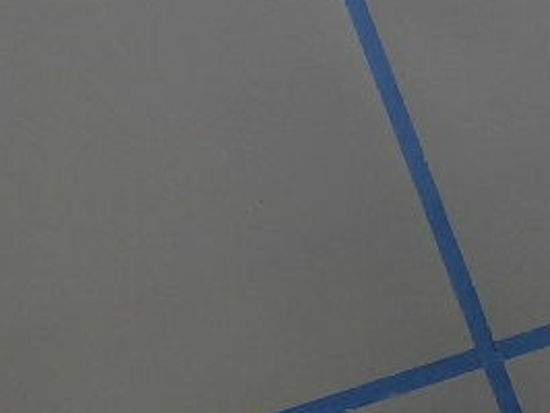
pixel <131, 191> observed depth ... 46.6 cm
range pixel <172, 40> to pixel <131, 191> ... 8.2 cm
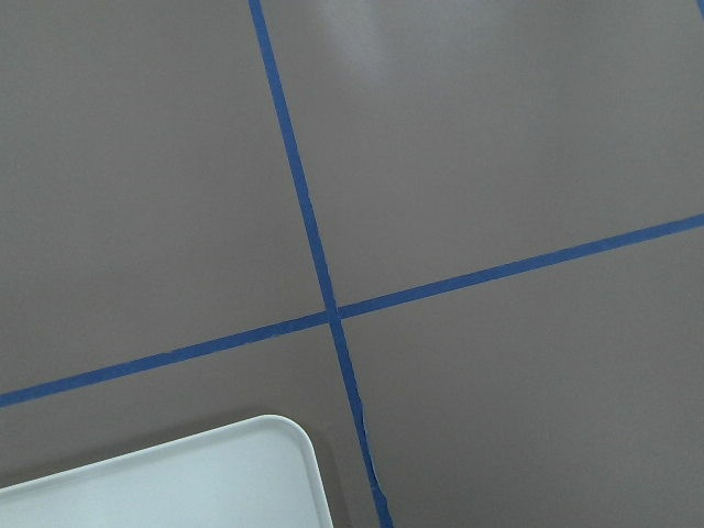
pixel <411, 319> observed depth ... 41.3 cm
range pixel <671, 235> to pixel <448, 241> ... 18.9 cm
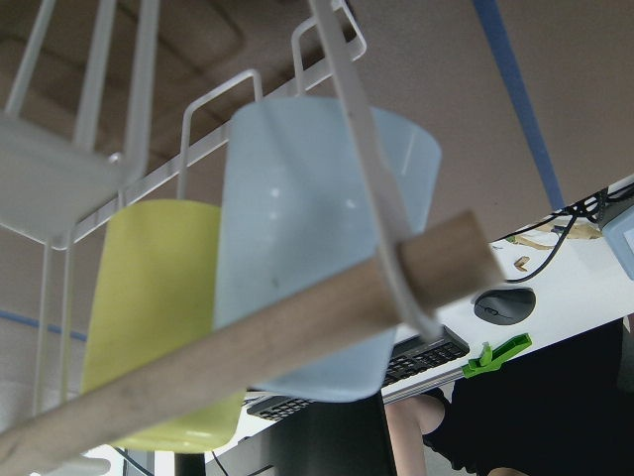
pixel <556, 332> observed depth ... 91.5 cm
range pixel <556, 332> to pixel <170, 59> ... 92.8 cm
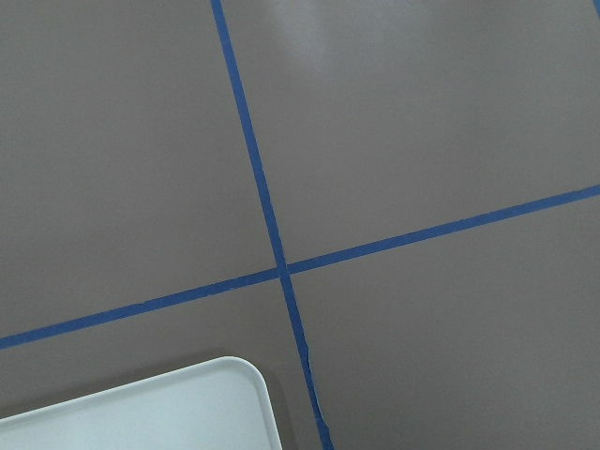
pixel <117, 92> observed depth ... 43.1 cm
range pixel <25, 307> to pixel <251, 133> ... 26.4 cm
